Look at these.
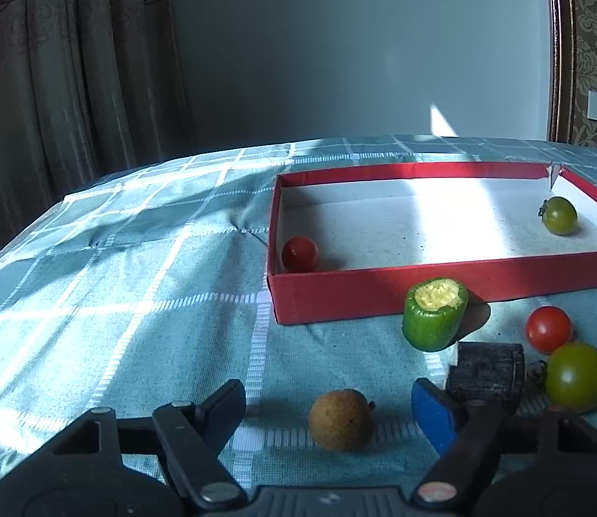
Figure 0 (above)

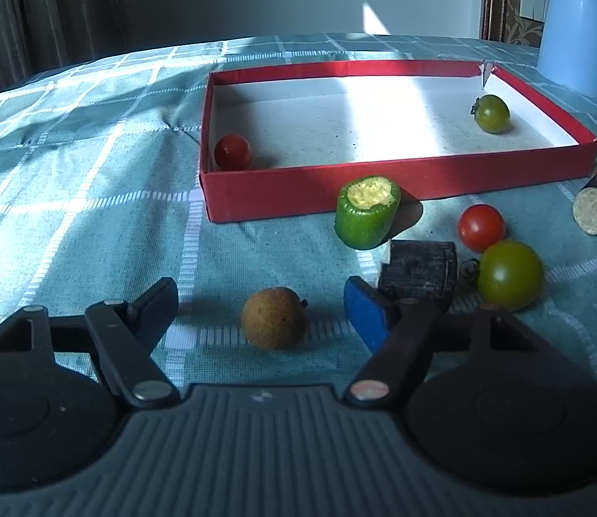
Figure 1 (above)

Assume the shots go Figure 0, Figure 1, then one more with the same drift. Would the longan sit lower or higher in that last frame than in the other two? Higher
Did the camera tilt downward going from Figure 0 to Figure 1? Yes
